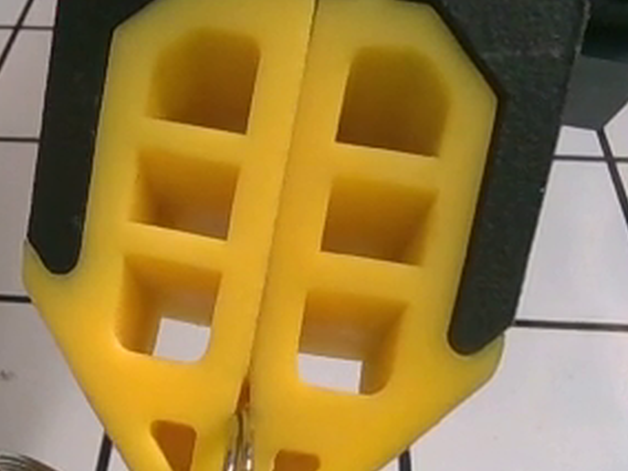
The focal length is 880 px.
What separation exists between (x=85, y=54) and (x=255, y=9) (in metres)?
0.018

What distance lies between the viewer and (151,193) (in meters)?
0.098

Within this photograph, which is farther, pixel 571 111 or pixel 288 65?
pixel 571 111

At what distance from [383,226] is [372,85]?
0.051 ft

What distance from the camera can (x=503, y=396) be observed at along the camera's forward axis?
1.030 feet

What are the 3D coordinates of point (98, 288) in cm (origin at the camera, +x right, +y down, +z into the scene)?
(-2.3, 0.6, 9.1)

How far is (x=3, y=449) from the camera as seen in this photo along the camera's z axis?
287 millimetres

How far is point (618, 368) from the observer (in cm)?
32.6

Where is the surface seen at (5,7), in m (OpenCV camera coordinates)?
(-0.179, -0.132, 0.494)

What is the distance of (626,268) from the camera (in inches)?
14.26

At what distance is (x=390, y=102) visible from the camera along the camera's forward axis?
0.099 metres

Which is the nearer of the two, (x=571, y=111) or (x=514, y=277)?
(x=514, y=277)

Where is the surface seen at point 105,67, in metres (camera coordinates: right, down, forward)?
(-0.022, -0.017, 0.090)

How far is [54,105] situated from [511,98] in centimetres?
4.7

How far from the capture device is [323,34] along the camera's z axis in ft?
0.298

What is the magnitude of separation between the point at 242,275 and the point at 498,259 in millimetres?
26

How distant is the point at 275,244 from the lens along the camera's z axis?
92 millimetres

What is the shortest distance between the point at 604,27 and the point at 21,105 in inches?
13.86

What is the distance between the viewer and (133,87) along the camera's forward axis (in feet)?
0.295

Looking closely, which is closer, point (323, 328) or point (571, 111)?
point (323, 328)

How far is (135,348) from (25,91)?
0.370 m
